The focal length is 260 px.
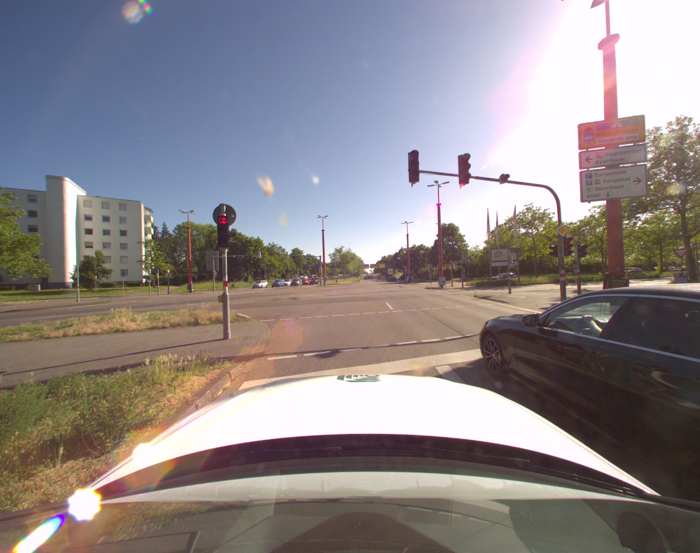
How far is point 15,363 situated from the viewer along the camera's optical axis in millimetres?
5283

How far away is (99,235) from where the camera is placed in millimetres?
53575

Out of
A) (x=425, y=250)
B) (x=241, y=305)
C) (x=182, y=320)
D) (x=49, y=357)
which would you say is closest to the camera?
(x=49, y=357)

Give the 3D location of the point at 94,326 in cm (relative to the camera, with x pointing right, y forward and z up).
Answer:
(-842, 847, -165)

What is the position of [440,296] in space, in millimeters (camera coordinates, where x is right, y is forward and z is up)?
(6003, 18405, -1530)

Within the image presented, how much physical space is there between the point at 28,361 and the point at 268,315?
646 cm

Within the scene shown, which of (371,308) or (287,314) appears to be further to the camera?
(371,308)

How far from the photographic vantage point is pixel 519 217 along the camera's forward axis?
3740cm

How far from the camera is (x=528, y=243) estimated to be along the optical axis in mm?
38255

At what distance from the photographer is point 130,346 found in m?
6.46

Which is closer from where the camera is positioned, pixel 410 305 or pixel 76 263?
pixel 410 305

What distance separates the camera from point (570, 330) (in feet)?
9.60

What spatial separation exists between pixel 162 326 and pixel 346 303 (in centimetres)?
873

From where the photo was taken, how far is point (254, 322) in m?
9.37

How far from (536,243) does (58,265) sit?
79.6m

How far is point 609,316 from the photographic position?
89.9 inches

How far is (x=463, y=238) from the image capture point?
6487 cm

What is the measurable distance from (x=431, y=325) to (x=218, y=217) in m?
6.89

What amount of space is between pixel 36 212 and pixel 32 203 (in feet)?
5.89

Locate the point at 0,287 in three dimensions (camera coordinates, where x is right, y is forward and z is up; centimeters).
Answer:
(-5898, 4364, -200)

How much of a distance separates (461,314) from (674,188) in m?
25.8

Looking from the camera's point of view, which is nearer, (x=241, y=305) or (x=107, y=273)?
(x=241, y=305)

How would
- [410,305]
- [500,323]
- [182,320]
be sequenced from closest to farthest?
[500,323]
[182,320]
[410,305]
